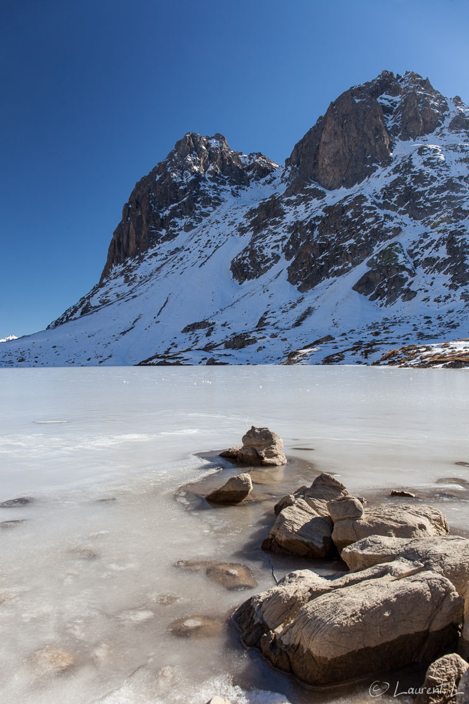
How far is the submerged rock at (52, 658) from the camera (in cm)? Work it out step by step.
Opposite edges: (30, 659), (74, 661)
Physical size ≈ 28.6 cm
Size in pixels = √((74 − 30)² + (661 − 659)²) = 44 px
Focal length ≈ 430 px
Depth = focal length × physical size / size in pixels = 430 × 28.6 / 44 = 279.5 cm
